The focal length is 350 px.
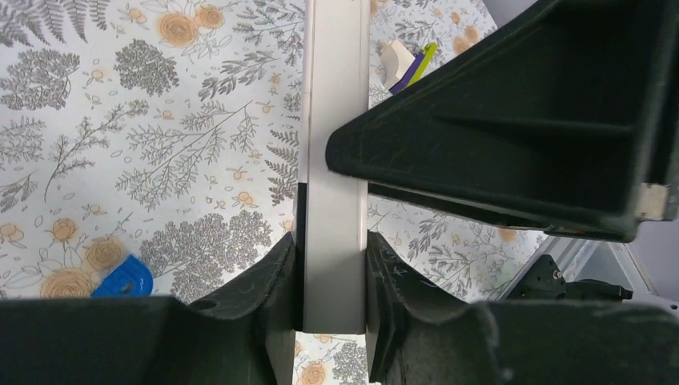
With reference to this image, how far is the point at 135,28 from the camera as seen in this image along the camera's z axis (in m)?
0.365

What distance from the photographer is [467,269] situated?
498mm

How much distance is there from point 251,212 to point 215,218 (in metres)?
0.038

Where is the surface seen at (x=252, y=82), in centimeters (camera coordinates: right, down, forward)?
(-10.6, -13.6, 40.9)

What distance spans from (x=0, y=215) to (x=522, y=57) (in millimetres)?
404

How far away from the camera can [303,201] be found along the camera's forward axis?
4.71 inches

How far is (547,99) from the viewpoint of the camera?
3.79 inches

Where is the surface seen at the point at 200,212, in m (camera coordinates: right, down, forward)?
(-0.149, 0.017, 0.363)

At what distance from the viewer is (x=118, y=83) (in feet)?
1.148

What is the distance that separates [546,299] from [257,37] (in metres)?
0.537

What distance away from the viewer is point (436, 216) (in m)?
0.492

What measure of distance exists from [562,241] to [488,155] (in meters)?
0.610

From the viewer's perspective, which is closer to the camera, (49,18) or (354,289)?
(354,289)

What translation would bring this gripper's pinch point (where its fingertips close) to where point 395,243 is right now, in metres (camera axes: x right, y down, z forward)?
(0.073, 0.043, 0.305)

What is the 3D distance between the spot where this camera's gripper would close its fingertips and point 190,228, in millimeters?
258

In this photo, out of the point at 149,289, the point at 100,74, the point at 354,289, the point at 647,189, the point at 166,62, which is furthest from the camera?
the point at 166,62

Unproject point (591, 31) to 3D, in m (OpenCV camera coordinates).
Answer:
(0.070, -0.046, 0.096)

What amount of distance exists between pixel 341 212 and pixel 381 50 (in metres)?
0.440

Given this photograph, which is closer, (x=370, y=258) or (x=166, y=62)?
(x=370, y=258)

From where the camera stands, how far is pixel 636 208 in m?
0.080

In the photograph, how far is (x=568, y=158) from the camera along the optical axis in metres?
0.094

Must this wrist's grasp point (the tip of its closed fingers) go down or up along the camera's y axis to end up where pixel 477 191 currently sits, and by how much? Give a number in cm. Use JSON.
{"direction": "up", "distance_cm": 2.0}

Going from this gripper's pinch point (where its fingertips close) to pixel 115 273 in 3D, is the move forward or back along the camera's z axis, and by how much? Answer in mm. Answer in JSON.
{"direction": "forward", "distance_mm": 157}

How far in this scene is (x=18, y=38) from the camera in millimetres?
321

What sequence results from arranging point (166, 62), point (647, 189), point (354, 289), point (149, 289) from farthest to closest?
point (166, 62) → point (149, 289) → point (354, 289) → point (647, 189)

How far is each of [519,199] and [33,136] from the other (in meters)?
0.403

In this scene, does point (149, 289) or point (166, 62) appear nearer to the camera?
point (149, 289)
